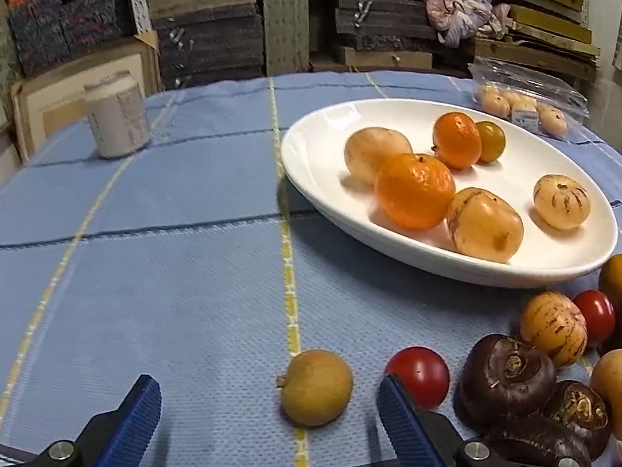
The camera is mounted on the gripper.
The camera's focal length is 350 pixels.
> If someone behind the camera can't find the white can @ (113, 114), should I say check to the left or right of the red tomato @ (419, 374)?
left
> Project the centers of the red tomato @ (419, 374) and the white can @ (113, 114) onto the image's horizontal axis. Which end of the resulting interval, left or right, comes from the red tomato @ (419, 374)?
right
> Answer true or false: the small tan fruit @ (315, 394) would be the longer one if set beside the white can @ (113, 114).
false
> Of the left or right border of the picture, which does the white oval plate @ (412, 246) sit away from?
left
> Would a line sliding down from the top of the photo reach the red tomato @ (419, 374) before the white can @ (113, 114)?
no
